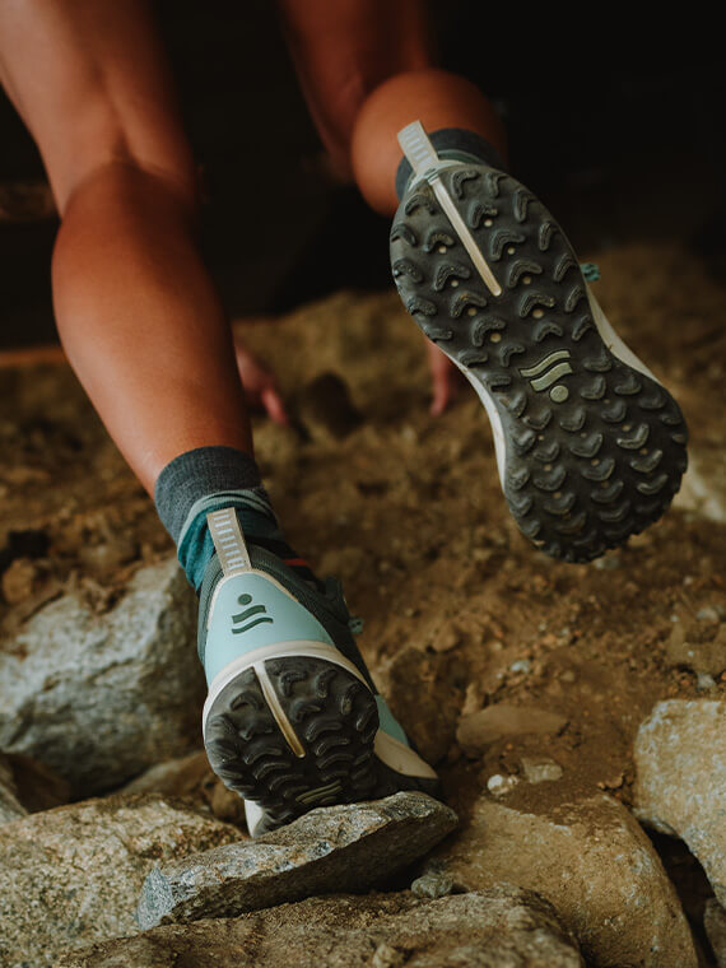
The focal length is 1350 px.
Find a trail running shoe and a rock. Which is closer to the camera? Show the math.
Trail running shoe: at (536, 354), depth ≈ 77.9 cm
Rock: at (298, 859), depth ≈ 70.7 cm
Compare the depths: 70.7 < 77.9
Answer: rock
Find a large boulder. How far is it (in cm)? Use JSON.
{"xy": [358, 935], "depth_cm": 67.3}
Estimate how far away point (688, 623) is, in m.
0.86
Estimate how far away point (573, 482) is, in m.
0.78
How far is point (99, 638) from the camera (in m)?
0.95
